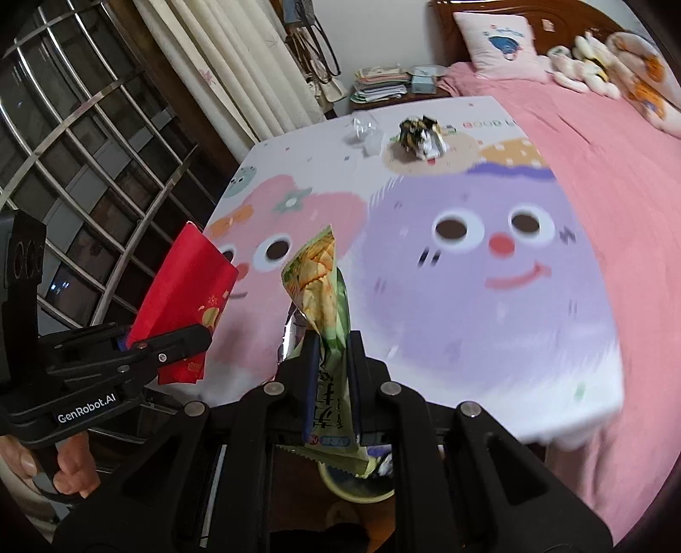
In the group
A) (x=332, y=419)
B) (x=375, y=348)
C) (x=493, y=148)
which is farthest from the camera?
(x=493, y=148)

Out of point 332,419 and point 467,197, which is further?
point 467,197

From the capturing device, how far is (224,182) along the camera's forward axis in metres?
0.953

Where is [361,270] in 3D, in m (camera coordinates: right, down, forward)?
(0.034, 0.003, 0.324)

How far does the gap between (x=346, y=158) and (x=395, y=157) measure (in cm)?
10.3

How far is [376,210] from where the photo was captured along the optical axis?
37.3cm

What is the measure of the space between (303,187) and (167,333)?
39.5cm

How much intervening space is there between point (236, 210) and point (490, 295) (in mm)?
499

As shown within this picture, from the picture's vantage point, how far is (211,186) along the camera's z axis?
34.84 inches

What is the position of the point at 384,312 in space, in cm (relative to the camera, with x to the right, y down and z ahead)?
(5.5, 4.9, 28.2)

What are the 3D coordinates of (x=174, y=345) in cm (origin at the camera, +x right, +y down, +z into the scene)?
(-9.8, 4.7, 13.4)

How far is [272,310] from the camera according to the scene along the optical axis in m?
0.340

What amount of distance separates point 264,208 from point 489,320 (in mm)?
424

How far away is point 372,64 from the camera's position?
3.771ft

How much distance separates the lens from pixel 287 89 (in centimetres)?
80.3

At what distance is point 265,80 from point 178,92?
314 mm

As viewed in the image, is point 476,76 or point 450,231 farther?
point 476,76

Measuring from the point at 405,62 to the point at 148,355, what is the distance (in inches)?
65.19

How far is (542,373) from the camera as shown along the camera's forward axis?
0.582 feet

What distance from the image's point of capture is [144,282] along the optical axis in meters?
0.618

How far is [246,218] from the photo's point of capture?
0.492 meters

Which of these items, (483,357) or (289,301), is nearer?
(483,357)

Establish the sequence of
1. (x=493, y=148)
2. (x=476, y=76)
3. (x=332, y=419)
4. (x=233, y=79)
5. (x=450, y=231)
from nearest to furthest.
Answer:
(x=332, y=419) < (x=450, y=231) < (x=493, y=148) < (x=233, y=79) < (x=476, y=76)
